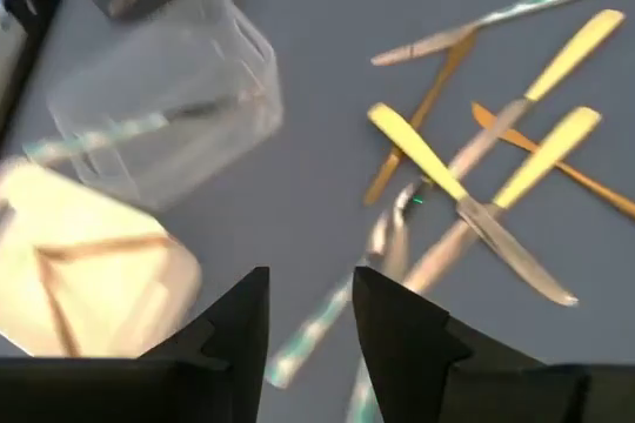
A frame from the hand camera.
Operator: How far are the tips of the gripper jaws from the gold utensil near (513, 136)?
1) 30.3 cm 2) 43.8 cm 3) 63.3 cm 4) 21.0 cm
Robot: 1
